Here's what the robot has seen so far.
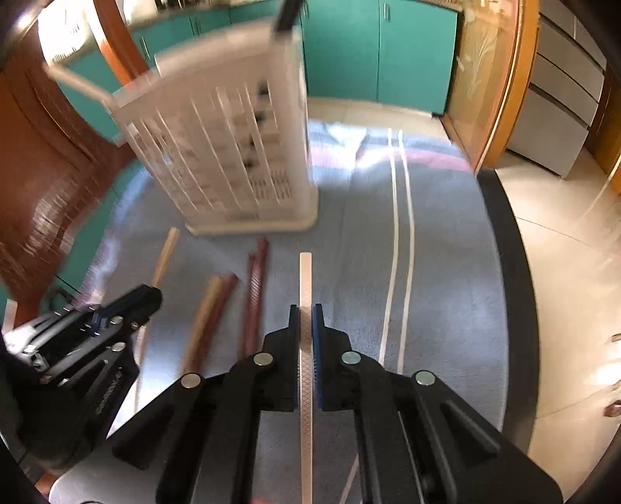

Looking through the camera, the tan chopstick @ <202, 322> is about 17.0 cm away.
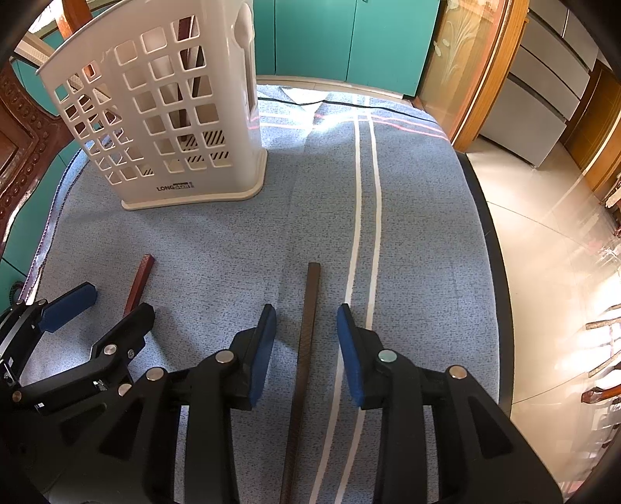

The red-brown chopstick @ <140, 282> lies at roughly 12.8 cm from the camera.
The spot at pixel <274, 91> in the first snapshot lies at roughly 11.4 cm from the camera.
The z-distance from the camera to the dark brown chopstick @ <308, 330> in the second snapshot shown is 12.2 cm.
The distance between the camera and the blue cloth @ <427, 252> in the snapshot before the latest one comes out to 17.8 cm.
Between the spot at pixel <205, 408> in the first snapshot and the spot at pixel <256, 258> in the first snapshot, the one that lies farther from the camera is the spot at pixel <256, 258> in the first snapshot.
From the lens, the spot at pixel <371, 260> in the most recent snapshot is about 14.0 cm away.
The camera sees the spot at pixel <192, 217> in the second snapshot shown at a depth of 15.9 cm.
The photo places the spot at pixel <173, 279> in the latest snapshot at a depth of 13.6 cm.
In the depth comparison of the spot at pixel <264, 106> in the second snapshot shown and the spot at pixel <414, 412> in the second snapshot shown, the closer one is the spot at pixel <414, 412> in the second snapshot shown.
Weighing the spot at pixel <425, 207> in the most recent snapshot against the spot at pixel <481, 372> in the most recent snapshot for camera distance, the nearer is the spot at pixel <481, 372> in the most recent snapshot.
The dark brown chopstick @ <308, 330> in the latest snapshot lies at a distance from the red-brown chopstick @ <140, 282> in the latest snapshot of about 11.2 cm.
